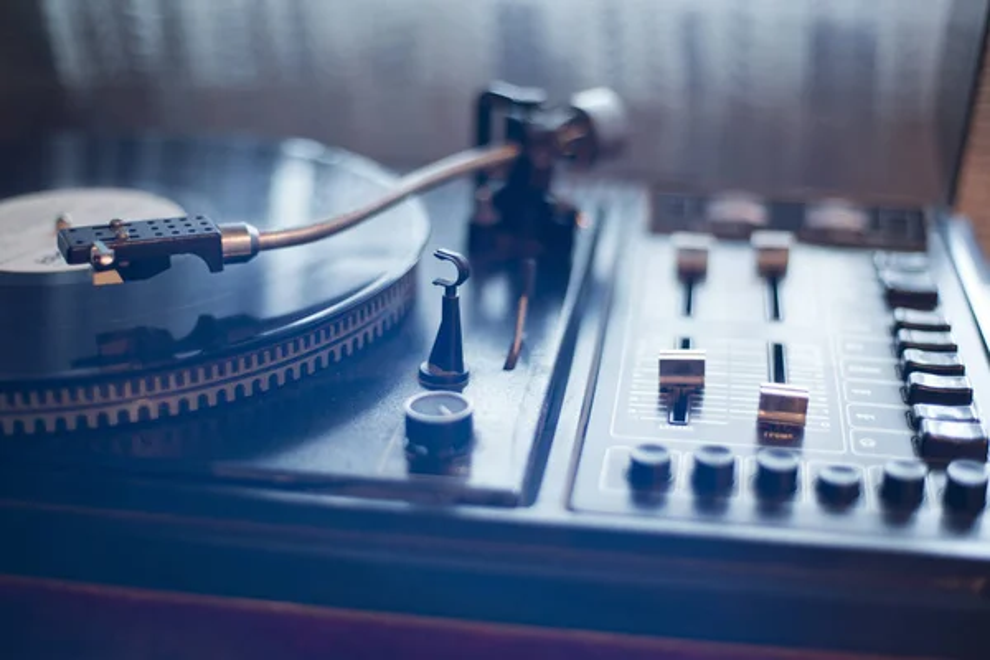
To fit around the black knob near (x=438, y=424), the fingers should spread 2.6 cm.
